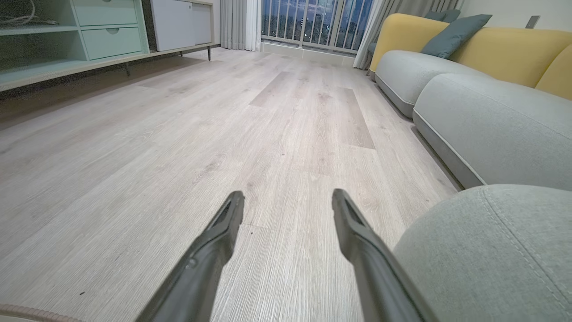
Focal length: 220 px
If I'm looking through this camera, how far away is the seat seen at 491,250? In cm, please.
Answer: Depth: 20.0 centimetres.
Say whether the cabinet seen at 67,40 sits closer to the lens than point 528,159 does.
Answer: No.
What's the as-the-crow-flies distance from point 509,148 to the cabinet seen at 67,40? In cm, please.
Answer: About 190.0 centimetres apart.
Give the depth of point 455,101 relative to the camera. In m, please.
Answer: Roughly 0.990 metres from the viewpoint.
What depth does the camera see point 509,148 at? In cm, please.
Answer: It's about 66.4 centimetres away.
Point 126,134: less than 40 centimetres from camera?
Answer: No.
